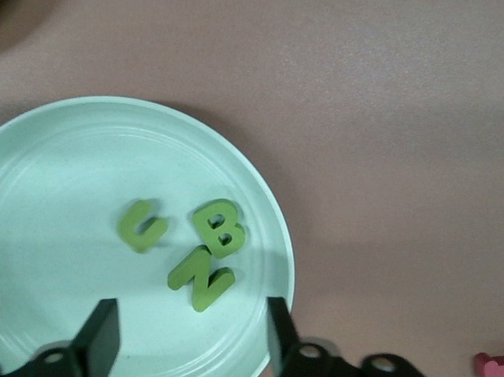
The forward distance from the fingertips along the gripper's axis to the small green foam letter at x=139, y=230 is 2.7 in.
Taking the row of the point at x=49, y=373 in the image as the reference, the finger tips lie above it.
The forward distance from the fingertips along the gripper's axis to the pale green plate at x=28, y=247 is 2.8 in.
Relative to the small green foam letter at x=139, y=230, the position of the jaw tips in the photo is lower.
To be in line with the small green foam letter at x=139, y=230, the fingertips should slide 1.4 in left.
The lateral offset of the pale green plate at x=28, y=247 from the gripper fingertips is 4.0 in left.
